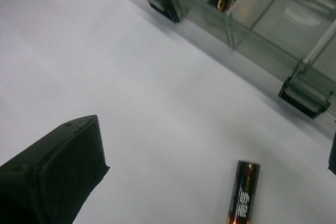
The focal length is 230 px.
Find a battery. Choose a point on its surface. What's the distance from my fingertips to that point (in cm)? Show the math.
Where the fingertips would meet: pixel (217, 144), depth ≈ 11.2 cm
Battery: pixel (242, 209), depth ≈ 13.3 cm
Forward = object depth - fingertip depth = 13.3 - 11.2 = 2.1 cm
Right of the fingertips ≈ 1.6 cm
Down from the fingertips ≈ 4.0 cm
Total distance = sqrt(forward^2 + right^2 + down^2) = sqrt(2.1^2 + 1.6^2 + 4.0^2) = 4.8 cm
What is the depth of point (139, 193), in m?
0.159
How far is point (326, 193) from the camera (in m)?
0.137
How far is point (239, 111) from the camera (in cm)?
15.4
